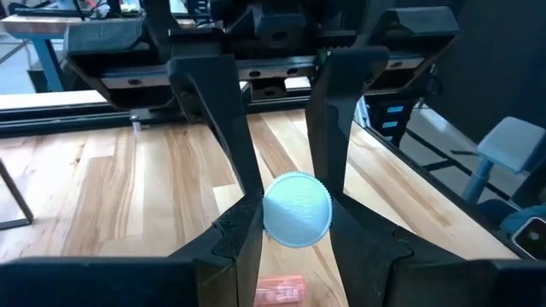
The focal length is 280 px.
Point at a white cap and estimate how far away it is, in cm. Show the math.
Position in the image: (296, 197)
Edges: (297, 171), (297, 247)
Apparent size = 247 - 171 = 76 px
True size ≈ 2.7 cm
Depth = focal length * true size / apparent size = 280 * 2.7 / 76 = 9.9 cm
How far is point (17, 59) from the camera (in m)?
2.911
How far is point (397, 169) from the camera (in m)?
0.445
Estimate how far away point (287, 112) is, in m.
0.585
